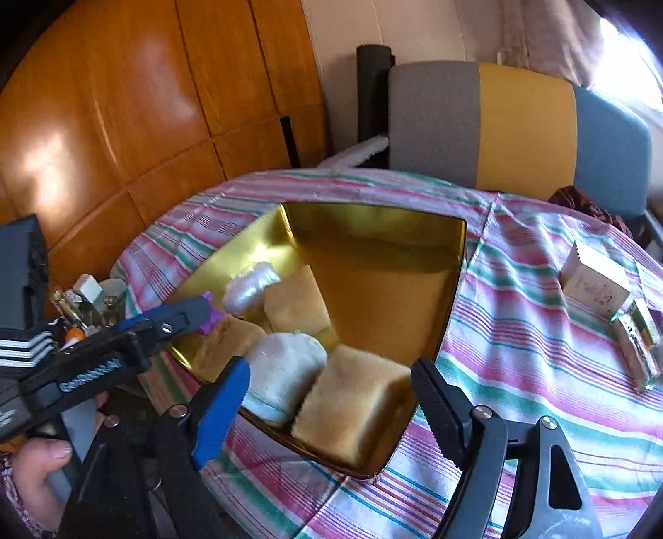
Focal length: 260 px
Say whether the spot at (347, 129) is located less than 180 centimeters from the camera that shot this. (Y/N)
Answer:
Y.
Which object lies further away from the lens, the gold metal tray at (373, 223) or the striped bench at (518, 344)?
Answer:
The gold metal tray.
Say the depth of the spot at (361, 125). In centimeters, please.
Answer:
100.2 centimeters.
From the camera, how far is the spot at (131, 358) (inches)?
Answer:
3.3 inches.
